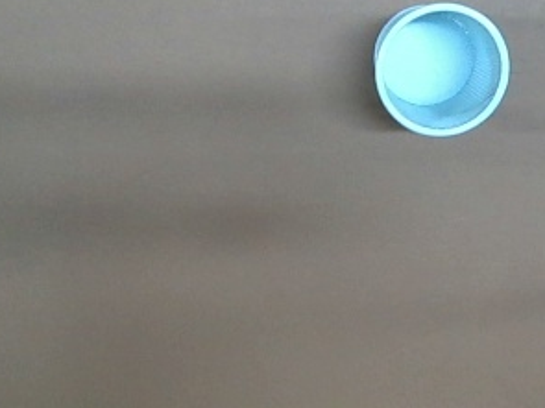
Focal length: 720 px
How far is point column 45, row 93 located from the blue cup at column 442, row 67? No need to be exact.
About 33 cm.
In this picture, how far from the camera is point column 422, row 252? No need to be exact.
Point column 422, row 252 sits about 61 cm away.
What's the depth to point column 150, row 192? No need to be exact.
62 cm from the camera.
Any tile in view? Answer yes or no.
no
